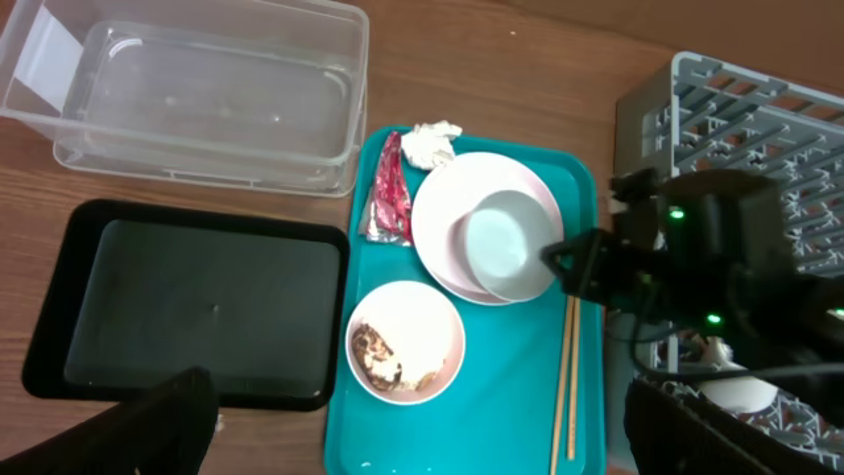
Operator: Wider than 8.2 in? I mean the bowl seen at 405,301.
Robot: no
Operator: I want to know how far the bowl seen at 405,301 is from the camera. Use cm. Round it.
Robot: 46 cm
